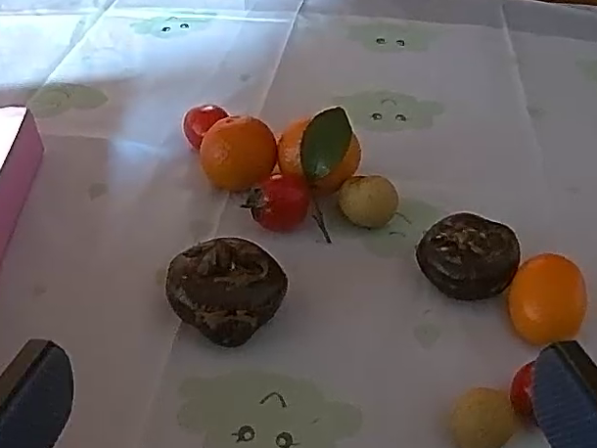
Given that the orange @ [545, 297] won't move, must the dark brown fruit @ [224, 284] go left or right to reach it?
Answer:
Right
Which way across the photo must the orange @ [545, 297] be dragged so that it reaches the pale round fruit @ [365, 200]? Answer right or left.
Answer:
Left
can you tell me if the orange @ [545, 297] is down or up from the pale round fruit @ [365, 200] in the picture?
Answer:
Down
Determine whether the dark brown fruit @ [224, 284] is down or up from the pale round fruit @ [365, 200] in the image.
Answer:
Down
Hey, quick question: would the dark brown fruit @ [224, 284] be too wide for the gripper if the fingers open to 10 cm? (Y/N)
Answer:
N
